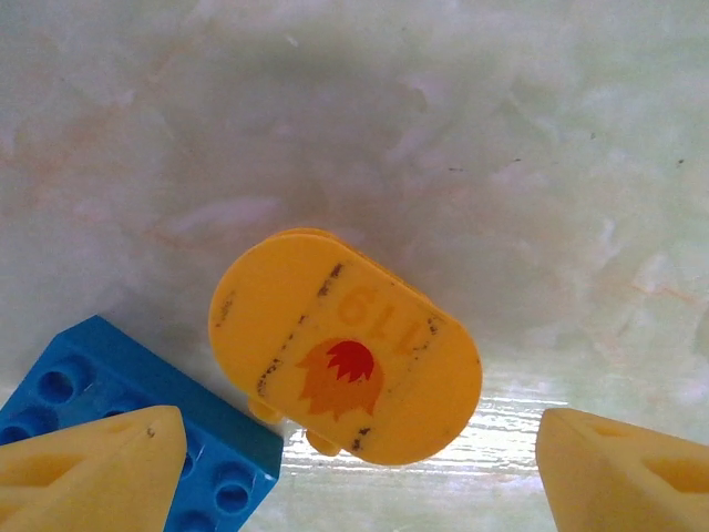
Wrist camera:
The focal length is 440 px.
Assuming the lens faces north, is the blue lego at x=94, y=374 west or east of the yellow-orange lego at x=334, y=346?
west

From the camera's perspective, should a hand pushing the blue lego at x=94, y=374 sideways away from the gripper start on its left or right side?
right

